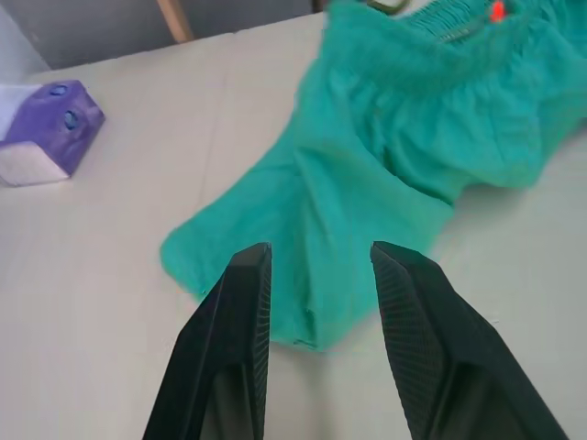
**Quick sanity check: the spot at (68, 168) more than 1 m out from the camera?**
nope

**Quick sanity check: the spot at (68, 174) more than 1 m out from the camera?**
nope

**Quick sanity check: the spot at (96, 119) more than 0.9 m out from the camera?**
nope

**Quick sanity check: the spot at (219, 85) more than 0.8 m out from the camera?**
nope

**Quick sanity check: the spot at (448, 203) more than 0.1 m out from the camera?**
yep

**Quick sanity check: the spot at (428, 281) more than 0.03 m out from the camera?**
yep

